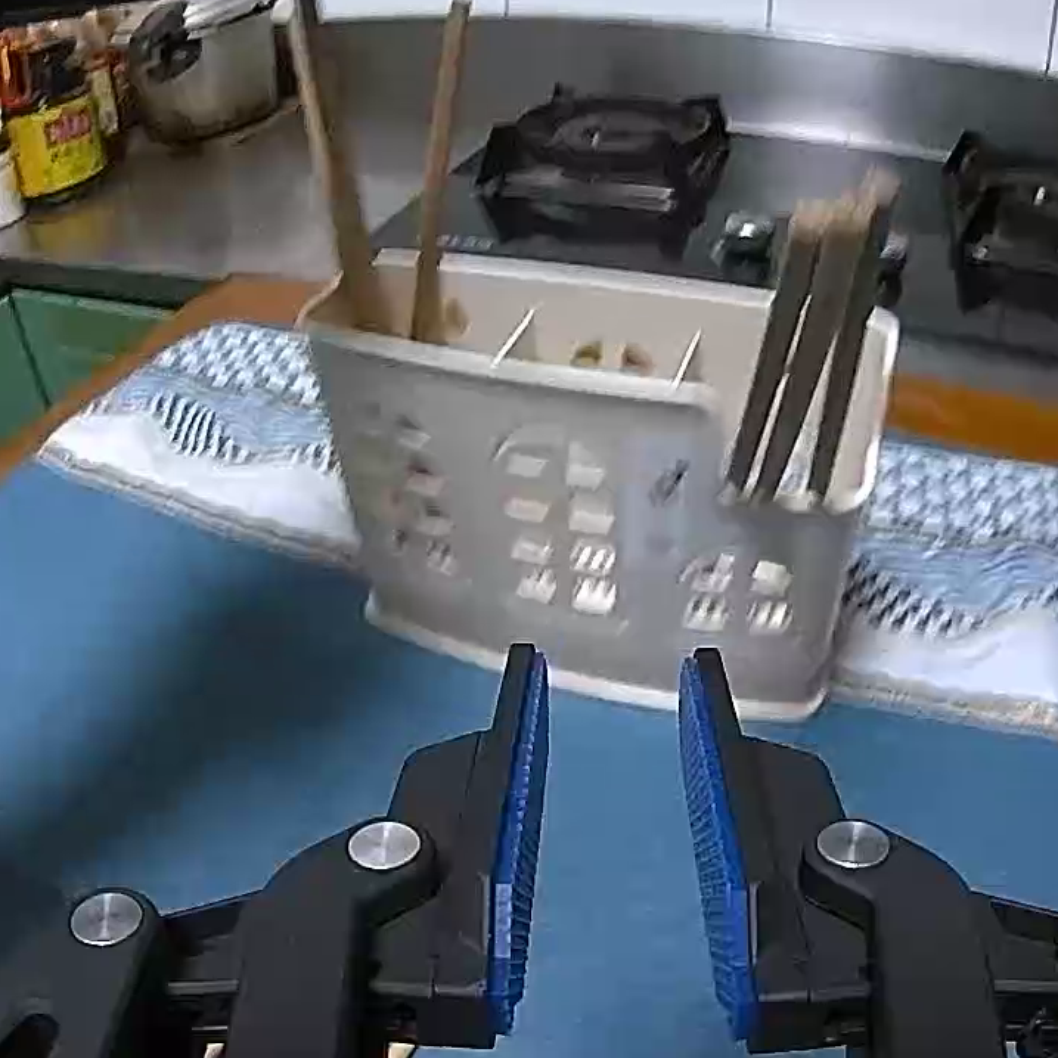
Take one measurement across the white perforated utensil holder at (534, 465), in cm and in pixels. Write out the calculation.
Physical size ≈ 18.2 cm
Edge pixels: (334, 435), (857, 522)
Size in pixels = √((857 − 334)² + (522 − 435)²) = 530 px
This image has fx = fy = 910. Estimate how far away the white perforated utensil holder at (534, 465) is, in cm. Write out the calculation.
Distance from the camera = focal length × physical size ÷ size in pixels = 910 × 18.2 ÷ 530 = 31.2 cm
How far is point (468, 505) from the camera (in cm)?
31.0
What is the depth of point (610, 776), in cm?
31.4
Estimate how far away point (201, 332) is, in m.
0.582
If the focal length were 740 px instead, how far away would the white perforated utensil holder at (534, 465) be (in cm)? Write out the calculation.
Distance from the camera = focal length × physical size ÷ size in pixels = 740 × 18.2 ÷ 530 = 25.4 cm
